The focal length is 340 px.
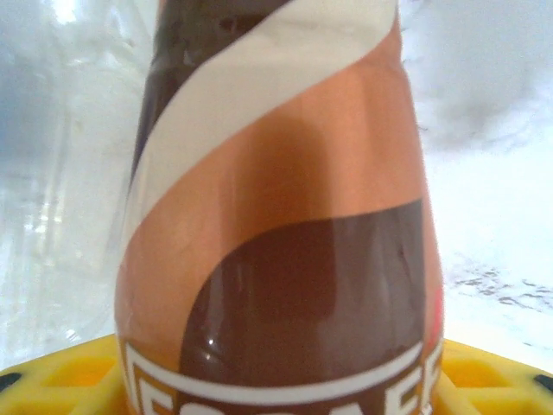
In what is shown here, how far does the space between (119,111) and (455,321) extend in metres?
0.142

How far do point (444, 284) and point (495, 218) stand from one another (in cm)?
2.8

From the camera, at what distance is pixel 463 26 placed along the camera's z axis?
9.7 cm

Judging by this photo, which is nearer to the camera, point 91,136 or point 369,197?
point 369,197

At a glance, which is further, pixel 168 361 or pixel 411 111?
pixel 411 111

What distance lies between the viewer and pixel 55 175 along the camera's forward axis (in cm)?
13.2

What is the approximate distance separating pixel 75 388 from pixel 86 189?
0.091m

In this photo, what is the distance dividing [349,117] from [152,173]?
0.039 m

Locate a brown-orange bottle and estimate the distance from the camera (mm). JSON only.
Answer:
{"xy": [276, 217], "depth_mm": 57}

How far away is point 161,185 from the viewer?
2.50 inches

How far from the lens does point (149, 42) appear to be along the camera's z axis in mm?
113

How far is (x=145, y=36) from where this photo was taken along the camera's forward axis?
0.113 metres

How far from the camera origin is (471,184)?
0.109 m

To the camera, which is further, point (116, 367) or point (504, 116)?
point (504, 116)

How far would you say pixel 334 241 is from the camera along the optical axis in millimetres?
58

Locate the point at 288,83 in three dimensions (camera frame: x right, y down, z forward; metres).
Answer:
(0.002, -0.023, 0.061)

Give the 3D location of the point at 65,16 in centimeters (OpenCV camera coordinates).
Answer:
(-7.2, -6.6, 11.5)

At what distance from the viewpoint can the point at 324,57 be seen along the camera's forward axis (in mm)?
64
